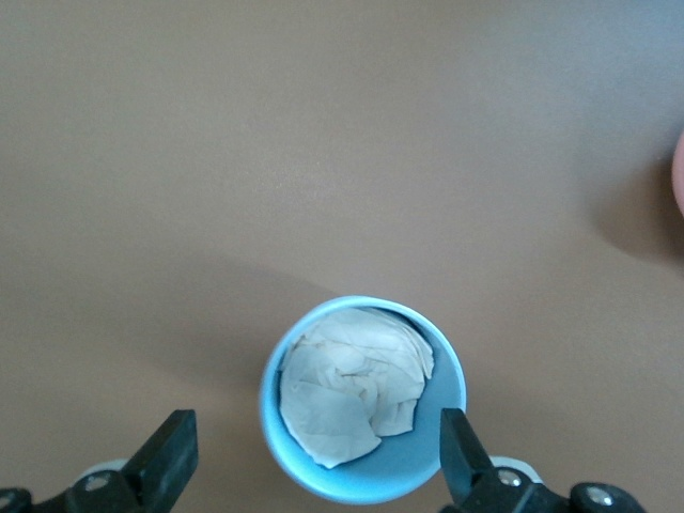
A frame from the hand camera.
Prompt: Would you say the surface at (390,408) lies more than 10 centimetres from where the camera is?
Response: yes

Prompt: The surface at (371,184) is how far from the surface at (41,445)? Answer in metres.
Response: 0.26

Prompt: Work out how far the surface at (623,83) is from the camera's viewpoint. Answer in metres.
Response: 0.27

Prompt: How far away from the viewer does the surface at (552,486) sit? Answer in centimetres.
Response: 26

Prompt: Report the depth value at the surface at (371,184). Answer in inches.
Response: 10

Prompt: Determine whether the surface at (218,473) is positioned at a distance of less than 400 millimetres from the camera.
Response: yes

